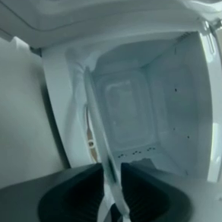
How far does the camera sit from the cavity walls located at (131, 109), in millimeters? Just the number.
341
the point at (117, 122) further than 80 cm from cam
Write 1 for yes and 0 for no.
0
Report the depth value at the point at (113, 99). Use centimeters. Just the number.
32.9
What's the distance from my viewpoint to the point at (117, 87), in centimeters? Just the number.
32.1
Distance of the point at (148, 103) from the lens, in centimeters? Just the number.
34.1
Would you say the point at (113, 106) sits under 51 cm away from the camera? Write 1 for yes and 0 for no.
1
